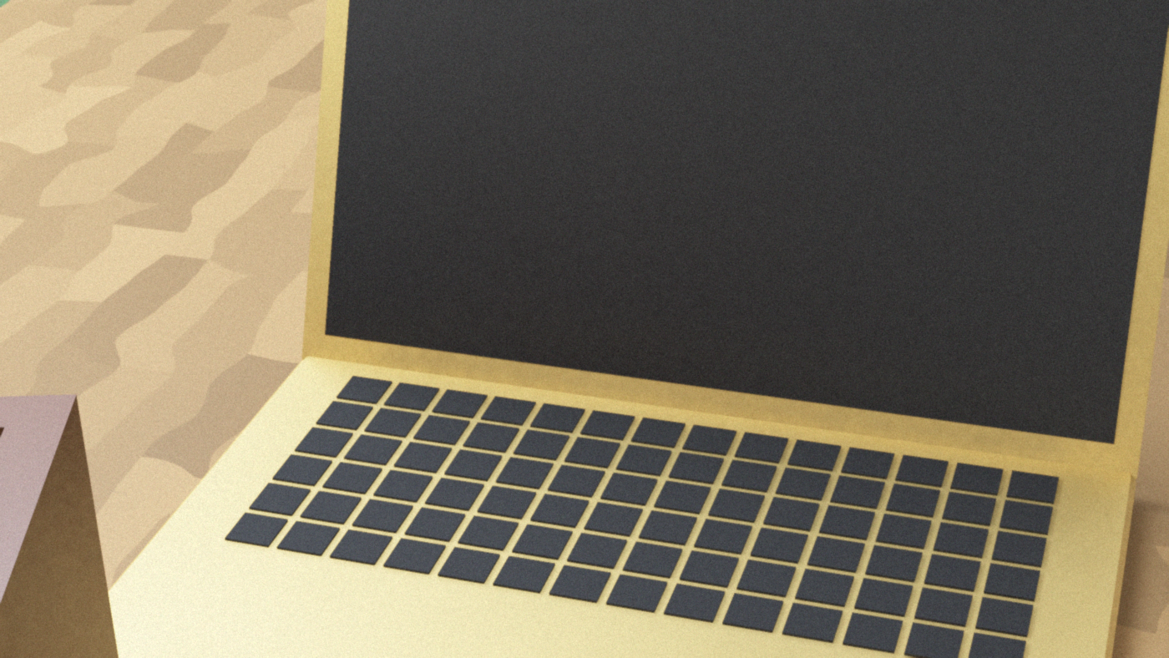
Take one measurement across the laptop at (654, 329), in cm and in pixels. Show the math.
Physical span ≈ 31.6 cm
Opposite edges: (304, 329), (1156, 329)
Span in pixels = 1156 - 304 = 852 px
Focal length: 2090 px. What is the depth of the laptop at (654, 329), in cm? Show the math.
Depth = focal length · physical span / span in pixels = 2090 · 31.6 / 852 = 77.5 cm
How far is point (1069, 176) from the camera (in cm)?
71.7
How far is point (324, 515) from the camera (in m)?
0.709
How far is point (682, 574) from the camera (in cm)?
67.5
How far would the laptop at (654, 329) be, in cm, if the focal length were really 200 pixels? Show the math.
Depth = focal length · physical span / span in pixels = 200 · 31.6 / 852 = 7.4 cm
